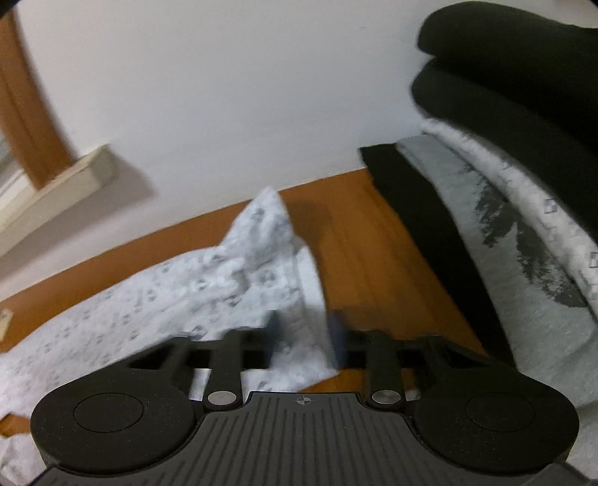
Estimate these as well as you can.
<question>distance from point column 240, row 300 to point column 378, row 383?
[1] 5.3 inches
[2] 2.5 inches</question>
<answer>1</answer>
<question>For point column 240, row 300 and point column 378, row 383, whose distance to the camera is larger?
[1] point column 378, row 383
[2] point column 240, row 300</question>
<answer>2</answer>
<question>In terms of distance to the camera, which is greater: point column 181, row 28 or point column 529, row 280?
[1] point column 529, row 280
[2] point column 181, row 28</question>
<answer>2</answer>
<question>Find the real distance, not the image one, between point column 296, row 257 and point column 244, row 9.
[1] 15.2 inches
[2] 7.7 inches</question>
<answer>2</answer>
